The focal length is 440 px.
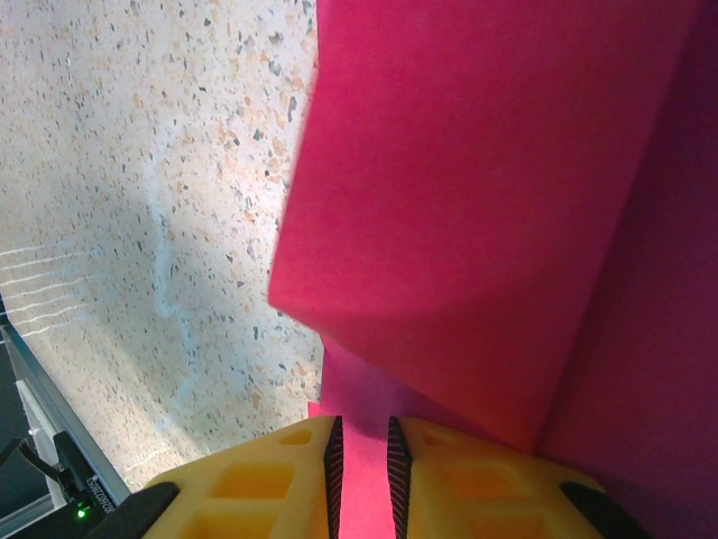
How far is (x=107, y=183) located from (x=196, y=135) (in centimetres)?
7.7

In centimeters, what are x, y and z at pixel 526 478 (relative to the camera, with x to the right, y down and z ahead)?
(2.4, 2.9, 6.2)

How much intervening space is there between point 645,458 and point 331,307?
0.193 feet

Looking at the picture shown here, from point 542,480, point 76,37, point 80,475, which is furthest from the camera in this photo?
point 80,475

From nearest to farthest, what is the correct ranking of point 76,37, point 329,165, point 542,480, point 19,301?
point 542,480 → point 329,165 → point 76,37 → point 19,301

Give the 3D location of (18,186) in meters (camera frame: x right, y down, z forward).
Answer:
(-0.217, -0.055, 0.276)

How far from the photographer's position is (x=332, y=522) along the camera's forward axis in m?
0.077

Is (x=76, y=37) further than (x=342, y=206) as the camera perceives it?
Yes

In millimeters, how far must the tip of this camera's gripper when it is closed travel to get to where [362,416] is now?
5

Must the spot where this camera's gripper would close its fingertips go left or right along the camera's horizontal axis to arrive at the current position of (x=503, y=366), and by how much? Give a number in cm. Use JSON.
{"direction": "right", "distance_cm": 2.1}

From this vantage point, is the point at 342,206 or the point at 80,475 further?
the point at 80,475

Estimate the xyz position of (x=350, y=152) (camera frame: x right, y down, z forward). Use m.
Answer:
(-0.002, -0.022, 0.079)

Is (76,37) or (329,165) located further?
(76,37)

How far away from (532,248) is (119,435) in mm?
286

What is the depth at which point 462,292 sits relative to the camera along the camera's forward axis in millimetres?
70

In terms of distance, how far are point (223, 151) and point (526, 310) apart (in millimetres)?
83

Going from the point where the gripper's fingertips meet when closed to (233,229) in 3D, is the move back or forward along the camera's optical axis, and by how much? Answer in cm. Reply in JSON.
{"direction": "forward", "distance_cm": 2.4}

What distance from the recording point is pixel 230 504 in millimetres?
57

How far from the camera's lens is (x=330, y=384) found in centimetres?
10.2

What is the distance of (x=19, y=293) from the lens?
0.383m

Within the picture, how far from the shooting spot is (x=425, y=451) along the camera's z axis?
71 millimetres

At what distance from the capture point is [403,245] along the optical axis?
7.6cm

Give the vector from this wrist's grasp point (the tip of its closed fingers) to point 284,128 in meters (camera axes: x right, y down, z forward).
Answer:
(-0.018, -0.066, 0.000)

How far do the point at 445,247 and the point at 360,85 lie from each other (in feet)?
0.101

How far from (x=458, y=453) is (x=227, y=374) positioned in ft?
0.307

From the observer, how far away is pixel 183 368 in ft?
0.549

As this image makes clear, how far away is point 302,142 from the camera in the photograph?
0.086 m
